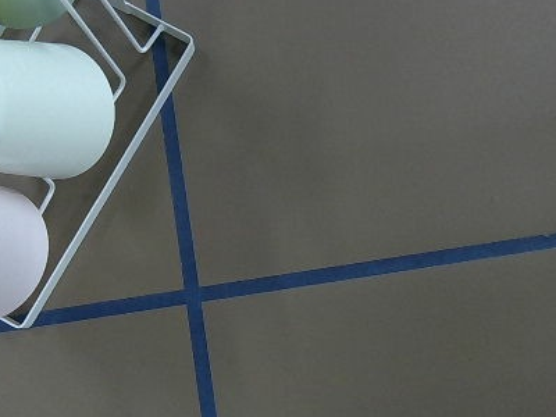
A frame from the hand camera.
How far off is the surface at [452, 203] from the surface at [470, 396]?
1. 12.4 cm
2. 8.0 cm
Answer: 1
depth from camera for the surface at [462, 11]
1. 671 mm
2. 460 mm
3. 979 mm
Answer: 2
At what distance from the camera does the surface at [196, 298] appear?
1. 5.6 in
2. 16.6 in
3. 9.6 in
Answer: 2
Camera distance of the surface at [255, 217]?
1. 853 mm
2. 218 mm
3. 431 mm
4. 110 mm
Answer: 3
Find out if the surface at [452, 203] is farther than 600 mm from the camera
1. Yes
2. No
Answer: 2
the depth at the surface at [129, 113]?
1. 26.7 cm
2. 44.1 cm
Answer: 2
